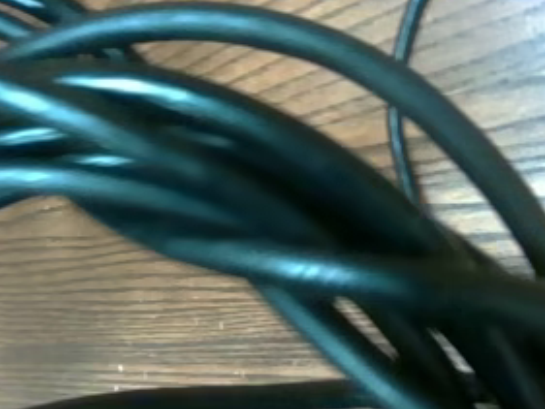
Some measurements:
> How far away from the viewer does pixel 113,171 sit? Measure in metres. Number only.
0.063
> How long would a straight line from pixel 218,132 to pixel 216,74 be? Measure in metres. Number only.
0.191
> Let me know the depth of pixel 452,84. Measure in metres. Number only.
0.202
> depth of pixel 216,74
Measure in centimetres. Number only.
25.0
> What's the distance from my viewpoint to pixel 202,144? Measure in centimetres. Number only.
6.7
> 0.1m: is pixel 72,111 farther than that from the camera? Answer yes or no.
no
